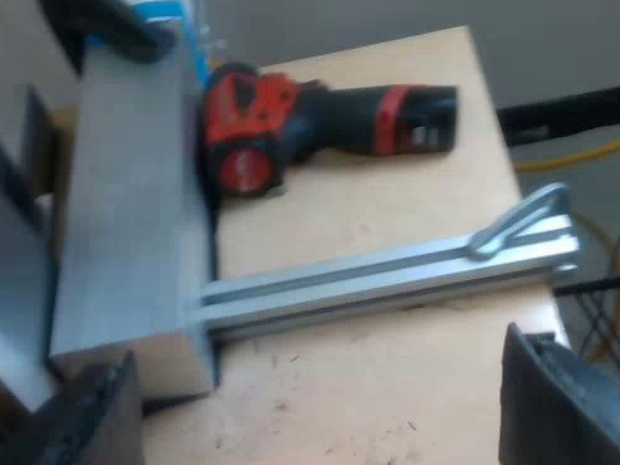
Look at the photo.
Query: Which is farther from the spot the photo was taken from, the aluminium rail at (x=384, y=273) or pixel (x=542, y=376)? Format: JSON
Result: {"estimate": "aluminium rail at (x=384, y=273)"}
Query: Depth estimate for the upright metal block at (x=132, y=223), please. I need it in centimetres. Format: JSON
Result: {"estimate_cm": 49.9}
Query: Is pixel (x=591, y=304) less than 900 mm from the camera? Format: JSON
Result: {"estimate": false}
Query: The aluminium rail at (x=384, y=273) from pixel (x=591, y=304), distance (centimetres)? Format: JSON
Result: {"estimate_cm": 103.4}
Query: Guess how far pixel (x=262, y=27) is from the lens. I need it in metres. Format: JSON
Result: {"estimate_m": 1.107}
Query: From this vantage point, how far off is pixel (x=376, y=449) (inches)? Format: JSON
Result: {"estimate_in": 18.0}
